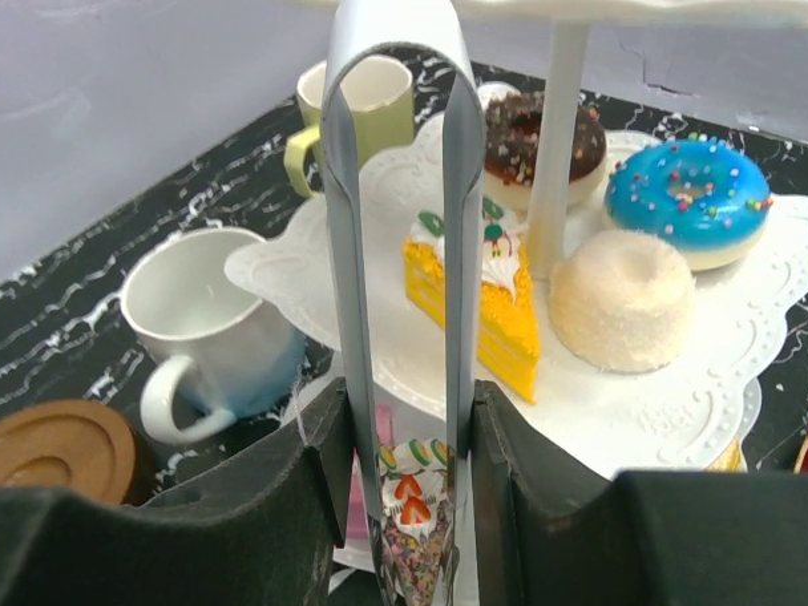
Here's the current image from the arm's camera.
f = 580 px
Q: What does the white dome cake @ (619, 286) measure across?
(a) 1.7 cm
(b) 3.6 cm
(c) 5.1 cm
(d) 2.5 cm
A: c
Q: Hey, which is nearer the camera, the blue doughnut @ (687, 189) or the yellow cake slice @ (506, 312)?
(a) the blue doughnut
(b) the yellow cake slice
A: b
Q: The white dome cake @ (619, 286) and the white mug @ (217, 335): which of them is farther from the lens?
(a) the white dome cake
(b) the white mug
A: b
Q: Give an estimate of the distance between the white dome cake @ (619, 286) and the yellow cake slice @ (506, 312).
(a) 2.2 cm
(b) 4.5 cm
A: b
